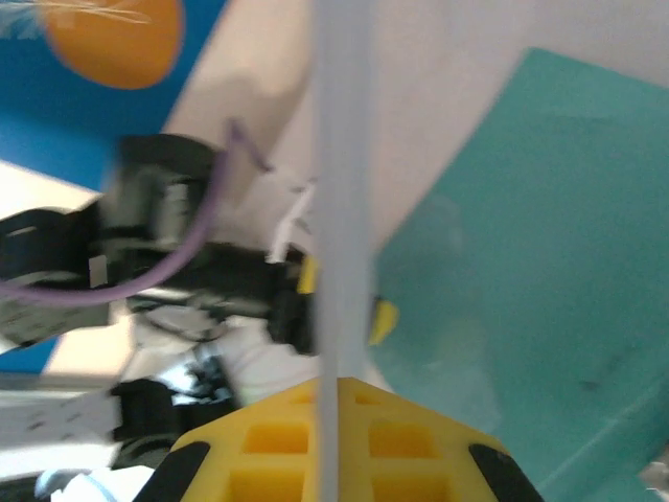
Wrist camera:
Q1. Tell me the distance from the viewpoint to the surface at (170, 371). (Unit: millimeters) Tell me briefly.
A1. The surface at (170, 371) sits 657 millimeters from the camera.

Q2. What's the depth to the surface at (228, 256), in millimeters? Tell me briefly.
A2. The surface at (228, 256) has a depth from the camera of 310 millimeters.

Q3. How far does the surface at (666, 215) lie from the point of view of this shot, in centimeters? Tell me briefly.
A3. From the lens, the surface at (666, 215) is about 26.4 centimeters away.

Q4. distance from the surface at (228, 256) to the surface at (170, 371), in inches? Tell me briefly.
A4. Straight-line distance, the surface at (228, 256) to the surface at (170, 371): 17.1 inches.

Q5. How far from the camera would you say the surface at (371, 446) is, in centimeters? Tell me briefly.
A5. Along the camera's viewing axis, the surface at (371, 446) is 7.2 centimeters out.

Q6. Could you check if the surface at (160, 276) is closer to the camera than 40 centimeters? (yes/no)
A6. Yes.

